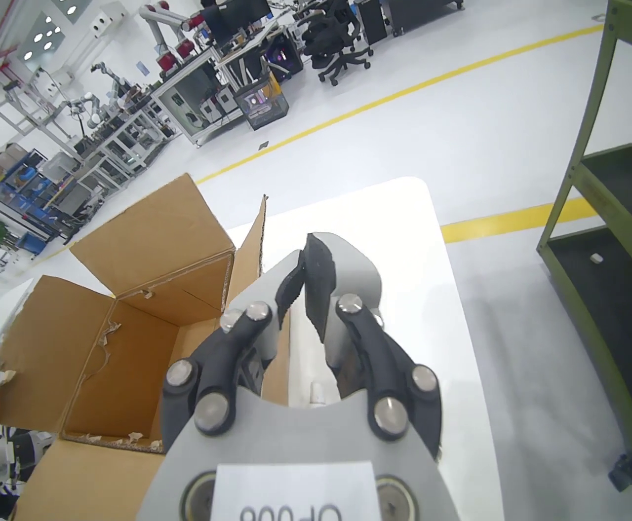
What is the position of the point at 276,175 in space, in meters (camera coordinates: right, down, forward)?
(-0.273, -0.639, 2.011)

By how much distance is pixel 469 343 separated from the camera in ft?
0.937

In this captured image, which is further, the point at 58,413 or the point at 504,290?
the point at 504,290

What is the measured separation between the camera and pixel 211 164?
9.544 feet

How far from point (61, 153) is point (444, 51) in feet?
20.645

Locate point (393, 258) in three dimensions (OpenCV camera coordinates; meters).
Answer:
(0.144, 0.013, 0.402)

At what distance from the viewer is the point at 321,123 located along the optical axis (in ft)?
7.252

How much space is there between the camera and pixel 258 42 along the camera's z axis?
2467 mm

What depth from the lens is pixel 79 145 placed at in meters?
4.304

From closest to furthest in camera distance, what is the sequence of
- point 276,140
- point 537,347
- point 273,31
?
point 537,347, point 276,140, point 273,31

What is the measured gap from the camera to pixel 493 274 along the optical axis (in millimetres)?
867

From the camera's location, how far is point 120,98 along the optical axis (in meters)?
4.451

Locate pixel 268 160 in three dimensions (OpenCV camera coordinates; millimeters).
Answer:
(-387, -865, 2257)

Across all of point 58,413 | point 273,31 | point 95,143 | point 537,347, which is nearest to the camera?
point 58,413

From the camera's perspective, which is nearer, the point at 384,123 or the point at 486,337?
the point at 486,337

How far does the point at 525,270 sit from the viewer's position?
2.715ft

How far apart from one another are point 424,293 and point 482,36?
2.847 m

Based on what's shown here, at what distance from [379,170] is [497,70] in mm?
1193

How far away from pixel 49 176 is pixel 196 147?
3101mm

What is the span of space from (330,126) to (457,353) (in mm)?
2203

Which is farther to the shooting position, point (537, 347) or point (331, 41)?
point (331, 41)

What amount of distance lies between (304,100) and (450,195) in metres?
2.310

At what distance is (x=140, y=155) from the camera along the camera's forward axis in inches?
169.26
